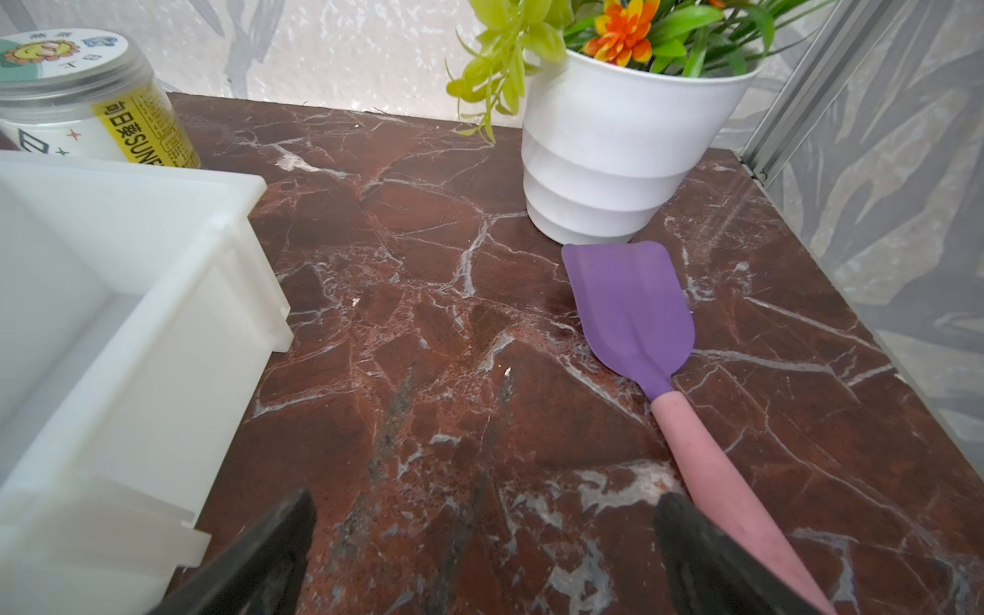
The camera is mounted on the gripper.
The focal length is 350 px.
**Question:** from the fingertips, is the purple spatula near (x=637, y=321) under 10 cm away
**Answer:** No

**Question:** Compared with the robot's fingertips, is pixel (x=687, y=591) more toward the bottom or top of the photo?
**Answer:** Bottom

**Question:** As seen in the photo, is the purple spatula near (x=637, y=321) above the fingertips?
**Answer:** Yes

